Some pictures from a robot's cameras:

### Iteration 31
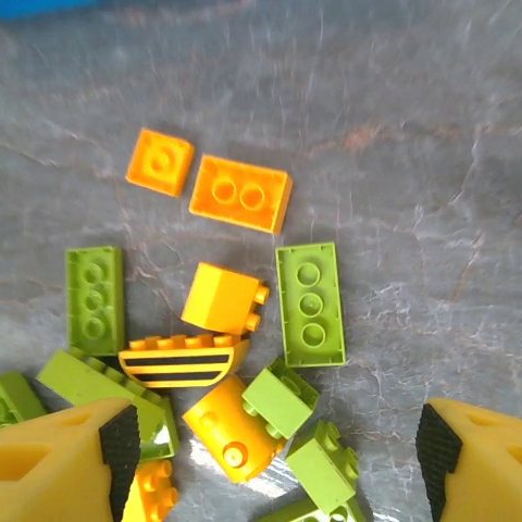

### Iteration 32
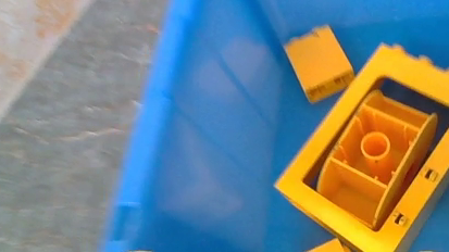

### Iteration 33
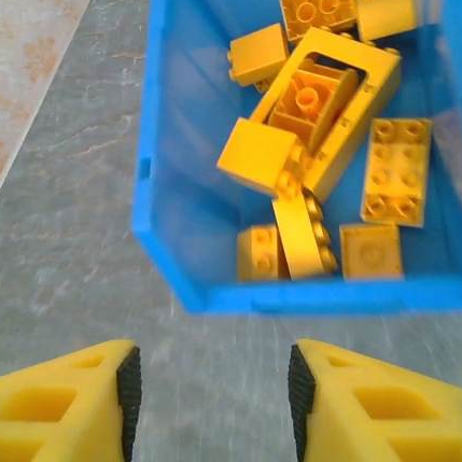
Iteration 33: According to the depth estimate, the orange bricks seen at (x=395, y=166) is 244 mm from the camera.
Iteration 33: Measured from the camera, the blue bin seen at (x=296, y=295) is 214 mm away.
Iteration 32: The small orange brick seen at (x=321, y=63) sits 256 mm from the camera.
